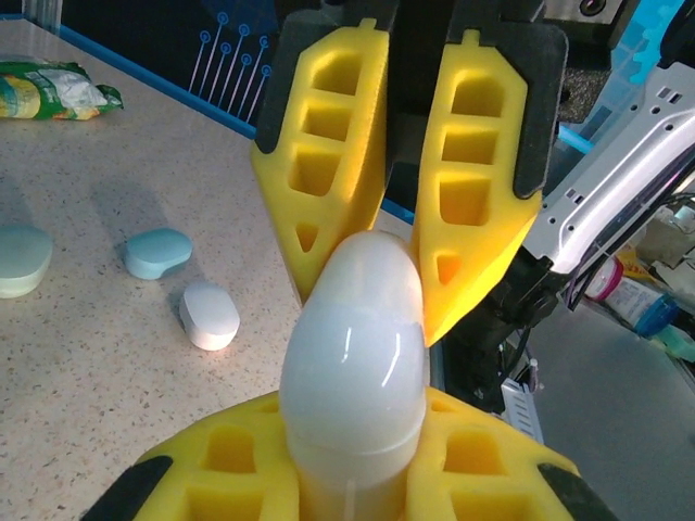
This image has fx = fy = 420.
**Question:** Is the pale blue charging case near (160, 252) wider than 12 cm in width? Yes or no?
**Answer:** no

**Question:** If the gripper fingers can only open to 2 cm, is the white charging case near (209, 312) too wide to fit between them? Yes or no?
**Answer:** yes

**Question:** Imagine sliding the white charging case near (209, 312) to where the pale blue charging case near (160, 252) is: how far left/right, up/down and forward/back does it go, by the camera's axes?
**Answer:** 5.1 cm left / 4.8 cm up / 2.6 cm forward

